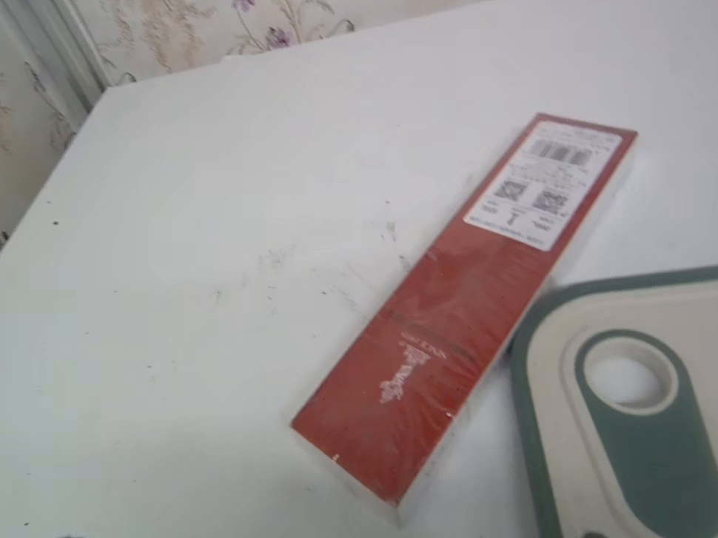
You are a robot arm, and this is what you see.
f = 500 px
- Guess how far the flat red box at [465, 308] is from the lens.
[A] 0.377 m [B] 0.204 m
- [B]
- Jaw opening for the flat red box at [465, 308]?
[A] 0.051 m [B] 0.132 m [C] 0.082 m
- [A]
